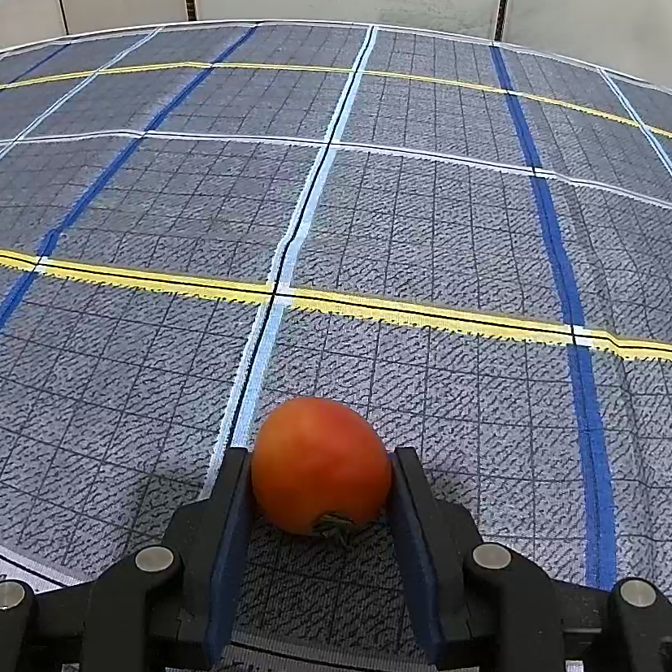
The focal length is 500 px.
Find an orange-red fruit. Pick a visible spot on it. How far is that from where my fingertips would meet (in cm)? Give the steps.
Where the fingertips would meet: at (320, 474), depth: about 12.9 cm
Orange-red fruit: at (318, 457), depth: about 10.0 cm
Forward = object depth - fingertip depth = 10.0 - 12.9 = -2.9 cm
Right of the fingertips: about -0.1 cm
Down from the fingertips: about -1.2 cm
Total distance = sqrt(forward^2 + right^2 + down^2) = sqrt((-2.9)^2 + (-0.1)^2 + (-1.2)^2) = 3.1 cm
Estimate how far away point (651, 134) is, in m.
0.269
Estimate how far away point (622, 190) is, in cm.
21.8
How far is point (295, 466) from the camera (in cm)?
10.0
